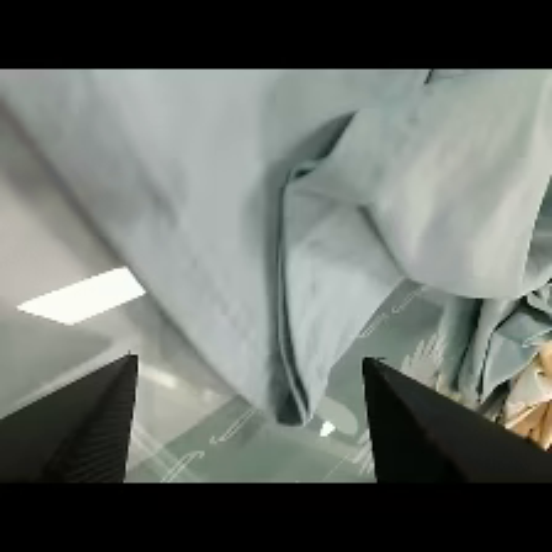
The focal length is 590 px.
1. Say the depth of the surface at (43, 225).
From the viewpoint of this photo, the surface at (43, 225) is 133 mm away.
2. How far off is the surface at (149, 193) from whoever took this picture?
From the viewpoint of this photo, the surface at (149, 193) is 153 mm away.
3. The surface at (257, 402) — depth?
The camera sees the surface at (257, 402) at a depth of 246 mm.
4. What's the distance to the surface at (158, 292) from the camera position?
Seen from the camera, the surface at (158, 292) lies at a depth of 171 mm.
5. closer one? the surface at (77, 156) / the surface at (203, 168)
Comparing the surface at (77, 156) with the surface at (203, 168), the nearer to the camera is the surface at (77, 156).
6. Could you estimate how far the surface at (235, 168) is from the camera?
The photo places the surface at (235, 168) at a depth of 173 mm.
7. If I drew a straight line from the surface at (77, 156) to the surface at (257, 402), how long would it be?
A straight line from the surface at (77, 156) to the surface at (257, 402) would be 143 mm long.
